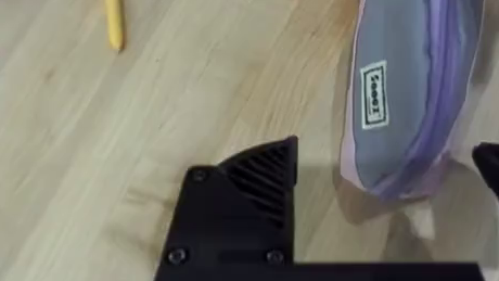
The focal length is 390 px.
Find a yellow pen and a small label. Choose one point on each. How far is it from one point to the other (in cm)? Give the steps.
Yellow pen: pixel (118, 36), depth ≈ 31.1 cm
Small label: pixel (373, 73), depth ≈ 24.0 cm
Difference across the image ≈ 19.1 cm
Depth difference = 31.1 - 24.0 = 7.1 cm
Straight-line distance = √(difference across the image² + depth difference²) = √(19.1² + 7.1²) = 20.4 cm
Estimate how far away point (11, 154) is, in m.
0.29
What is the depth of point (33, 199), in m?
0.29
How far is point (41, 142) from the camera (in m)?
0.30
